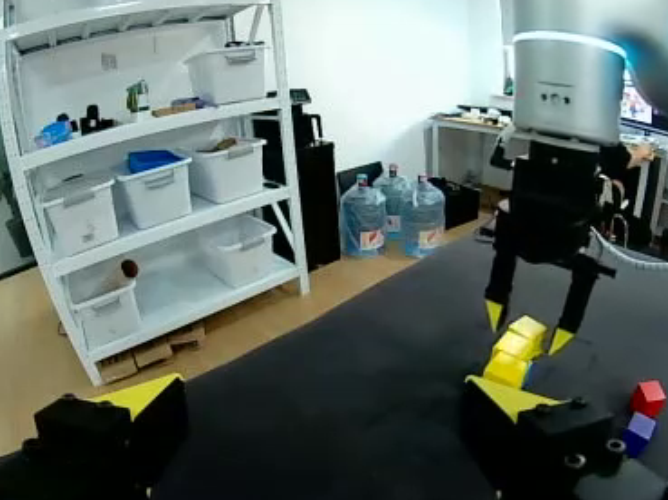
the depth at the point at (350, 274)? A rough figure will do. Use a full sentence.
The z-distance from the camera to the point at (350, 274) is 2.0 m.

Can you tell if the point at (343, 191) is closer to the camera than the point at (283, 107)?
No

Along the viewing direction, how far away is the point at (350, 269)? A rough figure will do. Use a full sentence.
Relative to the camera, the point at (350, 269) sits at a depth of 2.1 m.

